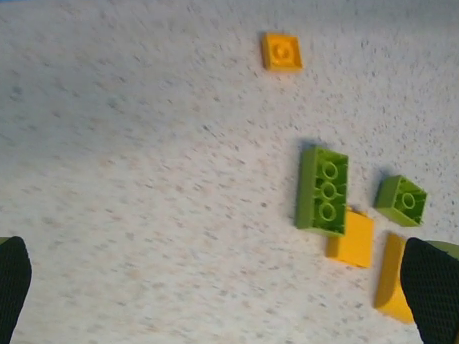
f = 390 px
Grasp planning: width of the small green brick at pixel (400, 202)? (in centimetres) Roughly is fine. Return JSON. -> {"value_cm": 4}
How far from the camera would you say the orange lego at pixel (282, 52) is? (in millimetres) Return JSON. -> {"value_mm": 340}
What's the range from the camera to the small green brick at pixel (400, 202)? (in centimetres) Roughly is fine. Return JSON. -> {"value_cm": 32}
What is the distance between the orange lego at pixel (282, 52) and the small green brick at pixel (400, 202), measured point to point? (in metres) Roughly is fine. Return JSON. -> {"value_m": 0.16}
